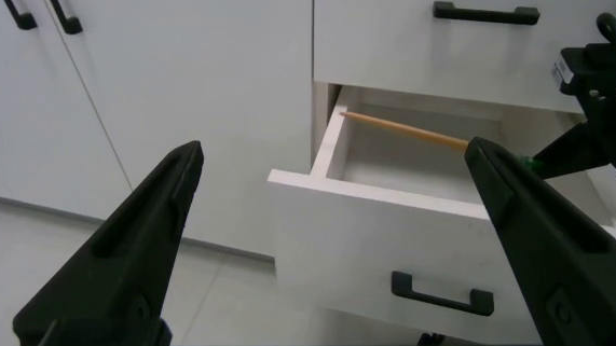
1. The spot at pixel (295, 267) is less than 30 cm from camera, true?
No
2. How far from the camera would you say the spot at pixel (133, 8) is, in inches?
18.6 in
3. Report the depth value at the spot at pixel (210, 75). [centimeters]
51.0 cm
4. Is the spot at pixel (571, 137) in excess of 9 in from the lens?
Yes
